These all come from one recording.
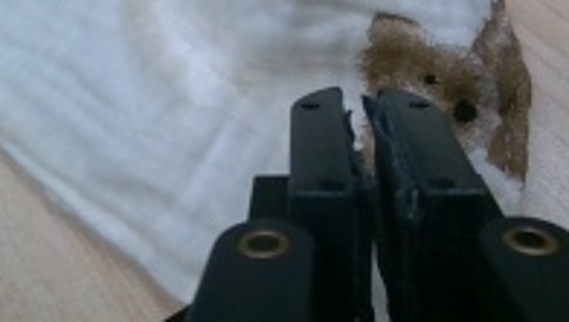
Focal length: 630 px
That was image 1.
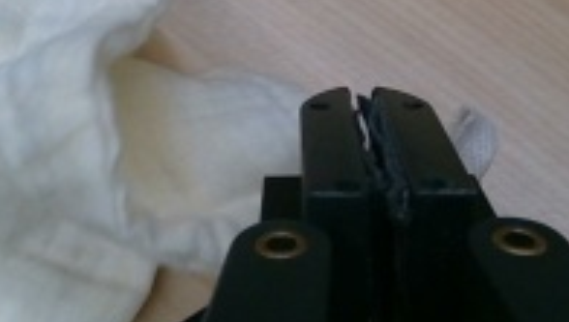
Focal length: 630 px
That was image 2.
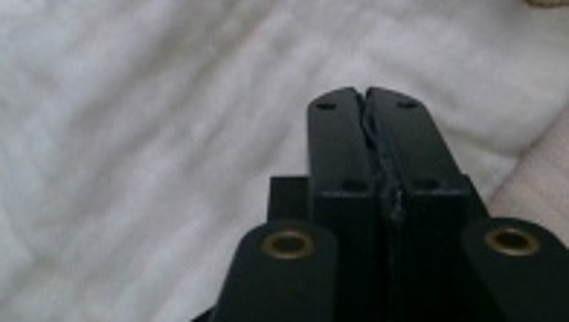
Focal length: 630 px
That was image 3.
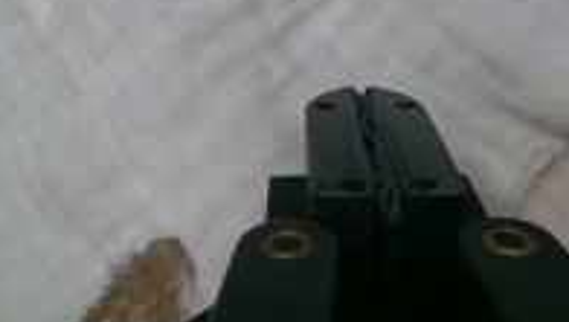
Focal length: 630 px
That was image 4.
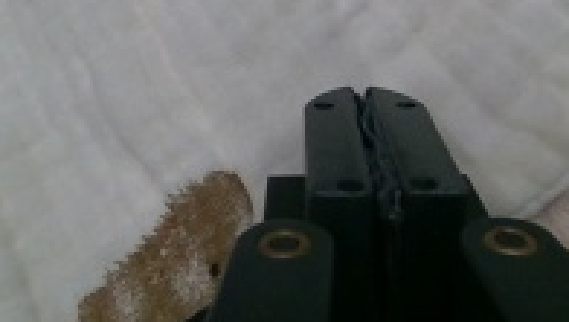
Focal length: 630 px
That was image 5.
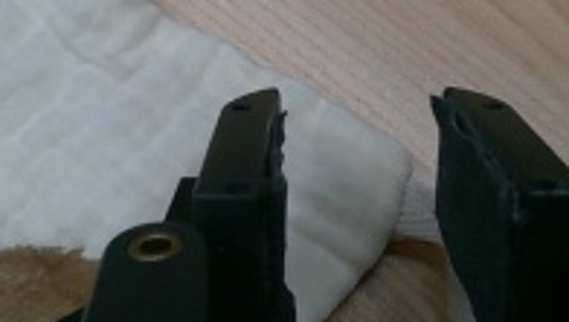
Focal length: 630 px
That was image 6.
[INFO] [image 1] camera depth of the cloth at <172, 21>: 6 inches
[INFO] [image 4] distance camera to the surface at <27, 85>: 5 inches
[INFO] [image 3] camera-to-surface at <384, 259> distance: 3 inches
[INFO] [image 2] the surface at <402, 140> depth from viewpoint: 3 inches
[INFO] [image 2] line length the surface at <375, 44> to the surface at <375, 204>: 3 inches
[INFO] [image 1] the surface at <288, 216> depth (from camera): 3 inches
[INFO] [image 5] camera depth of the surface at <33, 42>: 5 inches
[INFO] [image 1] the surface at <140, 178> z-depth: 6 inches
